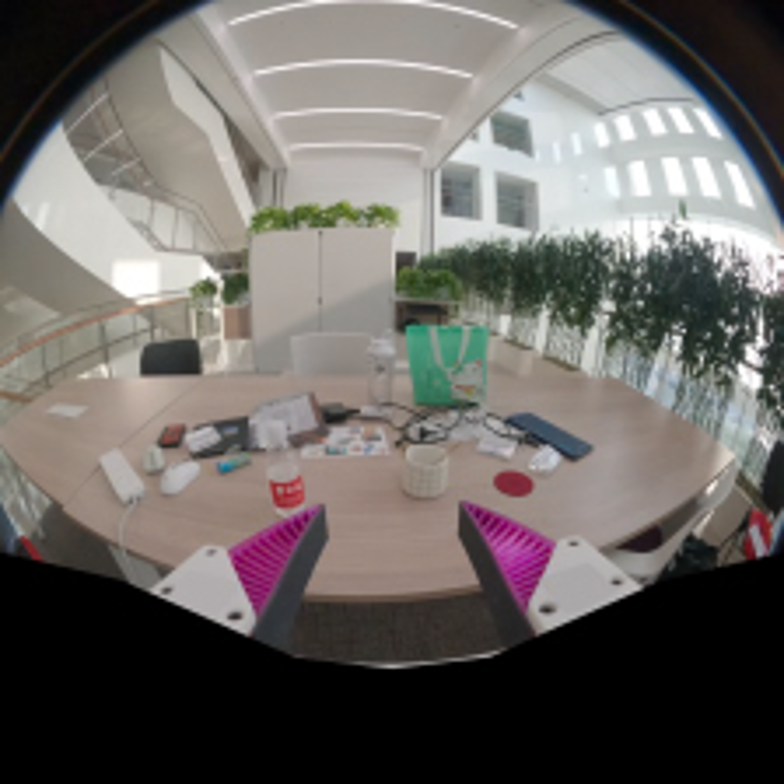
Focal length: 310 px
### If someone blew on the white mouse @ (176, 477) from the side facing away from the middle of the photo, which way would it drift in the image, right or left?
Right

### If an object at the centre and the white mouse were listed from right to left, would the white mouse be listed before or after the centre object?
After

